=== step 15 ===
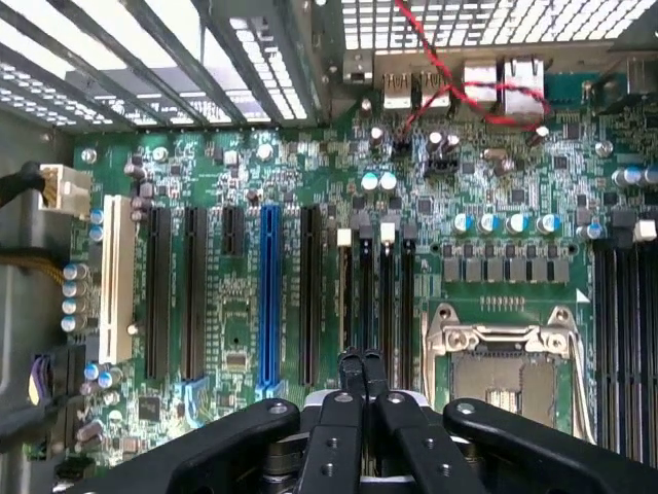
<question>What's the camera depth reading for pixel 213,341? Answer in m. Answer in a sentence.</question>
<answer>It's 0.214 m away.</answer>
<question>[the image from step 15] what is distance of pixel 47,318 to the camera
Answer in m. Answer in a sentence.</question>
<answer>I'd estimate 0.214 m.</answer>
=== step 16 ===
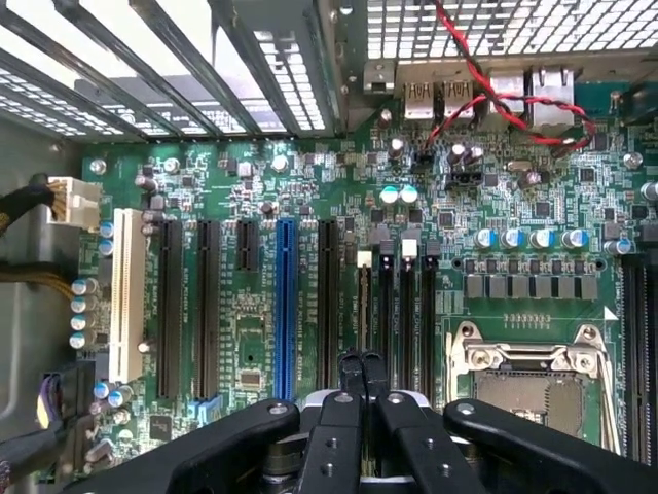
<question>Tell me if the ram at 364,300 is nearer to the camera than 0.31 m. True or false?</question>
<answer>True.</answer>
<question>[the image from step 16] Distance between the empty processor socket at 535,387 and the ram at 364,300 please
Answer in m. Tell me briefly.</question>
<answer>Close to 0.094 m.</answer>
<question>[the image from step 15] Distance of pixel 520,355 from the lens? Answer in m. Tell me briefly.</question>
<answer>Roughly 0.195 m from the viewpoint.</answer>
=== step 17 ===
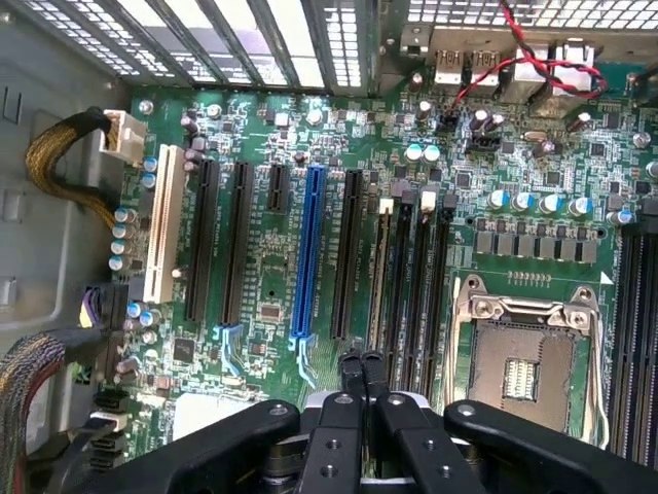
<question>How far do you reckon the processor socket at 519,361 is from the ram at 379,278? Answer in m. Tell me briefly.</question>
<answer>Close to 0.084 m.</answer>
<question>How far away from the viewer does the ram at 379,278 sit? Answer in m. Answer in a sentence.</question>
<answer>The camera is 0.214 m from the ram at 379,278.</answer>
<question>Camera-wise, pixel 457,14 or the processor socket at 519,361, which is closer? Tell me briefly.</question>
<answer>Should be pixel 457,14.</answer>
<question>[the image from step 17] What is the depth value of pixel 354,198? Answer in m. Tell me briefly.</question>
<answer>Maybe 0.210 m.</answer>
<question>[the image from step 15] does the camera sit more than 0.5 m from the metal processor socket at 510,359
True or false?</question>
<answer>False.</answer>
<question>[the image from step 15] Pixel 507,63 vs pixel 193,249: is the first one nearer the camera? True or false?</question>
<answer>True.</answer>
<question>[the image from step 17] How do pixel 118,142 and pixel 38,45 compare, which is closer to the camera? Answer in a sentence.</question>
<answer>Pixel 38,45 is closer to the camera.</answer>
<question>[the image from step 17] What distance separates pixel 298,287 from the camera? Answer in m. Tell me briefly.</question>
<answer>Estimated at 0.213 m.</answer>
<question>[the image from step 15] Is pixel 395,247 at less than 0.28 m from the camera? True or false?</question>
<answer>True.</answer>
